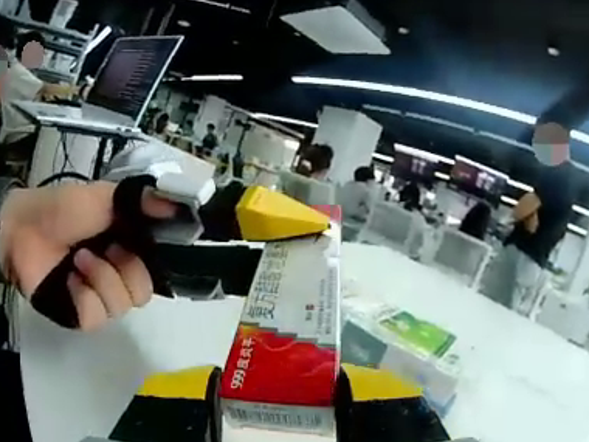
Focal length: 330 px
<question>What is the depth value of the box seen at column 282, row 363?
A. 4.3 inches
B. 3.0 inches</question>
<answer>A.</answer>
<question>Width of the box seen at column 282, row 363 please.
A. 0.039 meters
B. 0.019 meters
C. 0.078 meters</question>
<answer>A.</answer>
